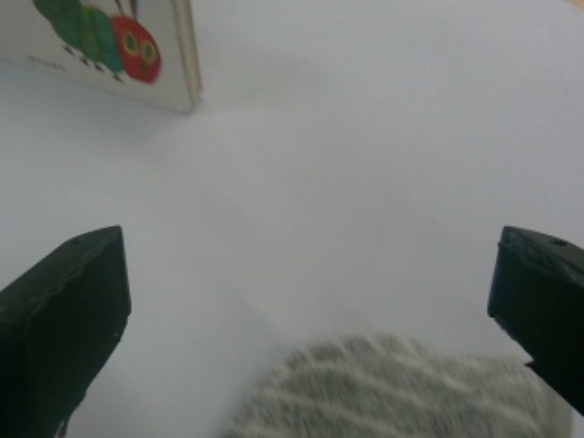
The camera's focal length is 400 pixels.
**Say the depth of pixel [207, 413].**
Around 16.7 centimeters.

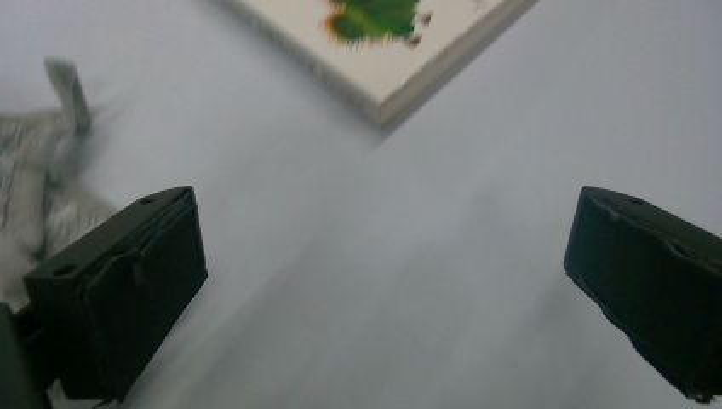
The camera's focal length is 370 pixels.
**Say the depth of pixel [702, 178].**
Around 14.1 centimeters.

